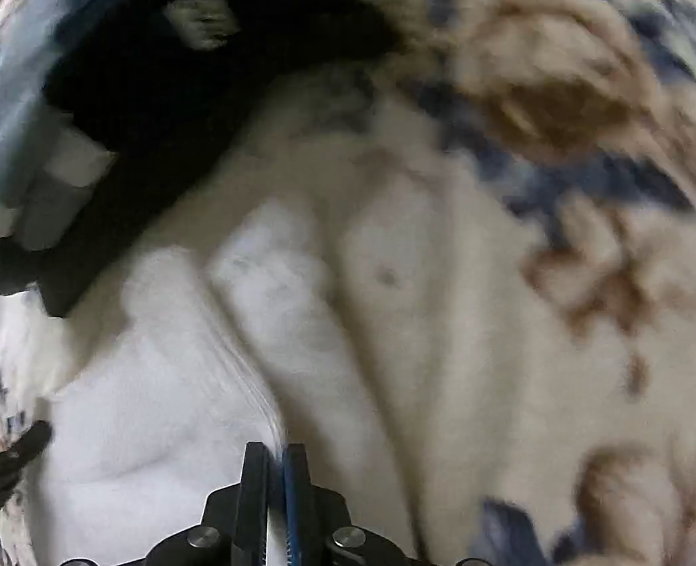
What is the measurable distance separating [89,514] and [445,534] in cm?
22.9

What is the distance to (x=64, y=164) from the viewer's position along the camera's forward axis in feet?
0.562

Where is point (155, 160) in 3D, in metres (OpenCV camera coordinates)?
(-0.102, -0.071, 0.203)

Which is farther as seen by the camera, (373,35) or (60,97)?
(373,35)

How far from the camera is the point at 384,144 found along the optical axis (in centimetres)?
19.2

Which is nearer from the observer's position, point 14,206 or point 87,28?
point 87,28

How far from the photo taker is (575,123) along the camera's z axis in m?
0.155

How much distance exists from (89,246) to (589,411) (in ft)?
0.970

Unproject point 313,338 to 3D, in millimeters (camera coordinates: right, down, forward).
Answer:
(-14, 23, 169)

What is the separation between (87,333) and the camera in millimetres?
263

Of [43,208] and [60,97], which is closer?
[60,97]

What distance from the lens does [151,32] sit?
5.38 inches

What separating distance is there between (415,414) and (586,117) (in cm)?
15.5

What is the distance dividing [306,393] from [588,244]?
0.437 ft

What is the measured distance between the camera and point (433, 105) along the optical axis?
0.601ft

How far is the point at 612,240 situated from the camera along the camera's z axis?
5.74 inches

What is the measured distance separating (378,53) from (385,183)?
3.02 inches

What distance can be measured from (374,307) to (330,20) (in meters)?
0.145

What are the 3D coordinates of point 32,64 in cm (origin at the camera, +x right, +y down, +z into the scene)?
(-15.4, -12.6, 14.5)

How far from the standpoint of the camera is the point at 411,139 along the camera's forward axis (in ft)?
0.612

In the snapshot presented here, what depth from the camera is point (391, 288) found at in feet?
0.594
